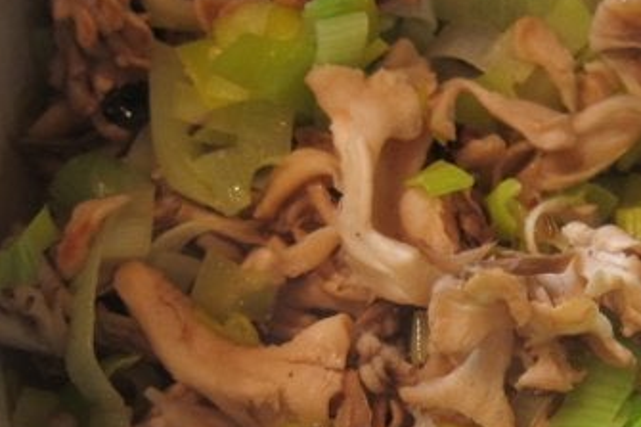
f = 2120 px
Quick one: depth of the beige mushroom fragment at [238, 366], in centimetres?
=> 32.6 cm.
